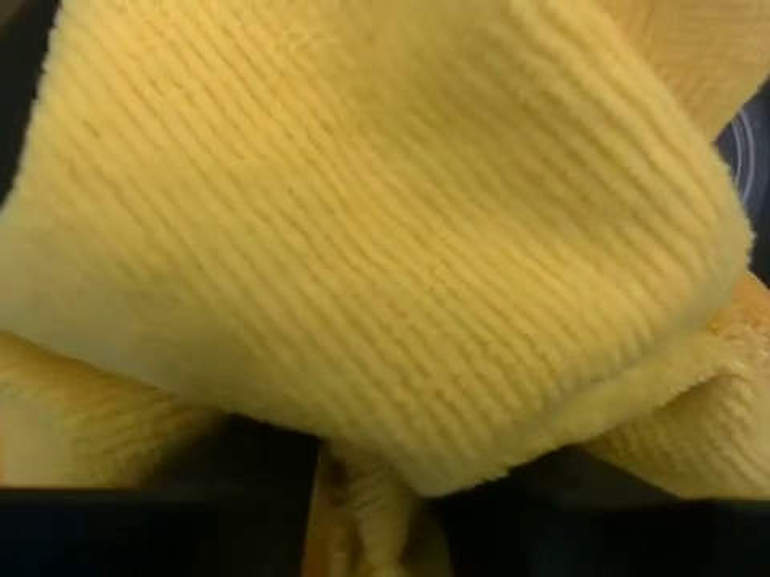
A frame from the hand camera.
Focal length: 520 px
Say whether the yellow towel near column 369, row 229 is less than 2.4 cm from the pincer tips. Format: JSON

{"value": false}

